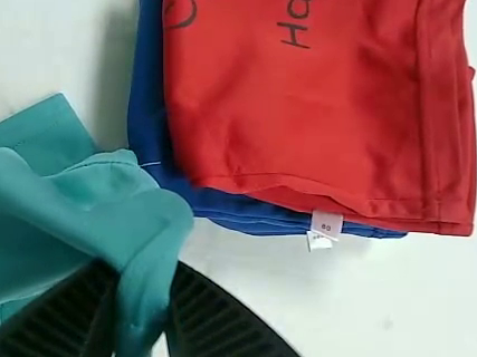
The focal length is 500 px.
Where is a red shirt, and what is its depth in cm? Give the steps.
Location: (317, 79)
Edges: (164, 75), (473, 99)
Apparent size = √((473 - 164)² + (99 - 75)²) = 310 px
True size ≈ 15.4 cm
Depth = focal length · true size / apparent size = 500 · 15.4 / 310 = 24.8 cm
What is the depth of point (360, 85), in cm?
26.3
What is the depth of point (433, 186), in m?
0.243
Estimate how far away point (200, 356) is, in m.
0.094
